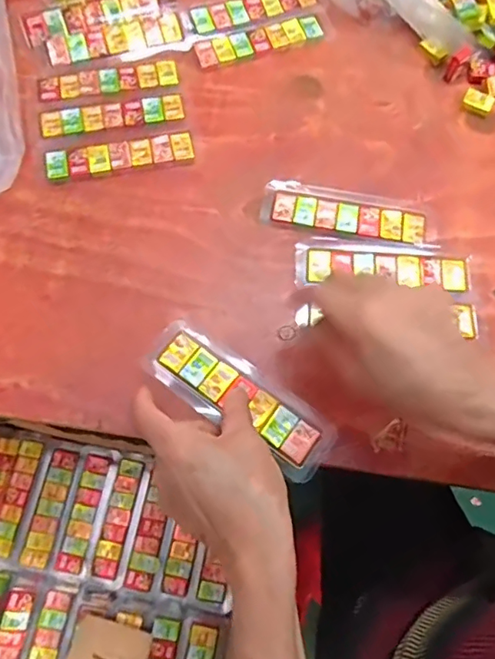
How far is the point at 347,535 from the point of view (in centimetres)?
51.6

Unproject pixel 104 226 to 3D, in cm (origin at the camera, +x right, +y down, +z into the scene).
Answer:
(-11.4, -8.2, 41.6)

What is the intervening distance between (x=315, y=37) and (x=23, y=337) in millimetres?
370

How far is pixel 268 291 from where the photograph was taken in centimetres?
40.2

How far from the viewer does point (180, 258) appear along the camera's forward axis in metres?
0.41

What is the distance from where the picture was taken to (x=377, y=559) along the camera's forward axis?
502 millimetres

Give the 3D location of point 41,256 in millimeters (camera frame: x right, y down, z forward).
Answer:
(-160, -56, 406)

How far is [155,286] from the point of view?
39.9 cm

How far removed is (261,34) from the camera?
0.48m

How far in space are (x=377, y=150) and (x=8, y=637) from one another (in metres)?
0.58

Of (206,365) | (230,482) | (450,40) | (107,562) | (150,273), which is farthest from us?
(107,562)

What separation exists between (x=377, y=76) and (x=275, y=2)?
12.1 cm

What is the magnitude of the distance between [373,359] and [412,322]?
0.03 metres

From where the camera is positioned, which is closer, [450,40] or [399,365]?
[399,365]

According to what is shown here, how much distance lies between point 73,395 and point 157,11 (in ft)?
1.18

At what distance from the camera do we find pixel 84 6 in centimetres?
46.9

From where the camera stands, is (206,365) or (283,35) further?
(283,35)

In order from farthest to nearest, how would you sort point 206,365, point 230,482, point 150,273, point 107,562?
point 107,562
point 150,273
point 206,365
point 230,482

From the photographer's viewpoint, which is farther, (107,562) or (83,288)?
(107,562)

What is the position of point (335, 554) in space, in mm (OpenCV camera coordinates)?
(87, 221, 513)

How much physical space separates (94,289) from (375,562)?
364mm

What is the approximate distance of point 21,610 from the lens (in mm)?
525

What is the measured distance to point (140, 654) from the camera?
507 millimetres
